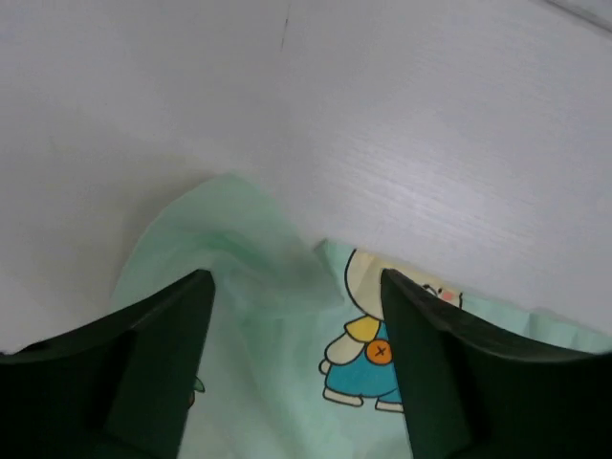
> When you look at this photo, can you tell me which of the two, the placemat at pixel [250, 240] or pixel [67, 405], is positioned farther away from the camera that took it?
placemat at pixel [250, 240]
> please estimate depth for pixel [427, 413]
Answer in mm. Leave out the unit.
94
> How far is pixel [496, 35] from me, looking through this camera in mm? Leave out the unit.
194
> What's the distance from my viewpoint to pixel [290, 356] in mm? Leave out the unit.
205
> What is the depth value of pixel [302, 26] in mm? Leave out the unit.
187
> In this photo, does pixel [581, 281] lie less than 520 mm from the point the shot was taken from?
yes
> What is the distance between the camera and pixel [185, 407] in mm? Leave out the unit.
120
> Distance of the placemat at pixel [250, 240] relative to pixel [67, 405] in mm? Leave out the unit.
137
